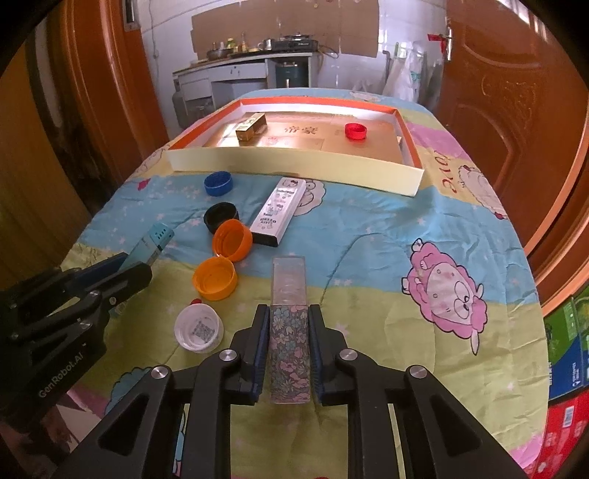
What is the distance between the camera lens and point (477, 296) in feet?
0.432

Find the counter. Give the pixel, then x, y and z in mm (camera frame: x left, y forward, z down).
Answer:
(386, 235), at (-78, 172, -13)

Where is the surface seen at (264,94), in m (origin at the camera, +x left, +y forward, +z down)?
(0.074, 0.528, -0.445)

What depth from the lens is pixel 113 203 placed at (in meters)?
0.234

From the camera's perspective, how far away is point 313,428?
0.094 meters

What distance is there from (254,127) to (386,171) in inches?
8.01

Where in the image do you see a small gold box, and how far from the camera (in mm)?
(251, 127), 285 mm

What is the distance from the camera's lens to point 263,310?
111mm

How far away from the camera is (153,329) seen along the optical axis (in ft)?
0.438

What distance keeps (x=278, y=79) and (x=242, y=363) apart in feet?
6.384

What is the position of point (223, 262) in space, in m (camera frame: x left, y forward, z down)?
(0.046, 0.153, 0.007)

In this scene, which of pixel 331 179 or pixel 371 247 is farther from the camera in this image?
pixel 331 179

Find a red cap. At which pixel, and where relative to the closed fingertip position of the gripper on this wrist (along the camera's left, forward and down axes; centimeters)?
[355,131], offset (-9.1, 15.0, -20.6)

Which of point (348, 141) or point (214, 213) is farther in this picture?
point (348, 141)

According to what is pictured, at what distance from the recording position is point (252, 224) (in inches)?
6.89

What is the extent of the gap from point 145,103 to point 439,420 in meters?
0.472

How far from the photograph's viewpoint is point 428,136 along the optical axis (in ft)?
1.035

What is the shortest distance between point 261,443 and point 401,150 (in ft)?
1.103

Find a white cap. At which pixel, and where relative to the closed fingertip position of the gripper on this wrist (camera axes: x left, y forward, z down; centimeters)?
(198, 329), offset (6.0, 0.4, 1.4)

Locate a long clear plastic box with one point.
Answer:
[289,320]

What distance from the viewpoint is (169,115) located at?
2132mm

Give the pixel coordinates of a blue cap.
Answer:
[218, 183]

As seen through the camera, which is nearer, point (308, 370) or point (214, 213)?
point (308, 370)
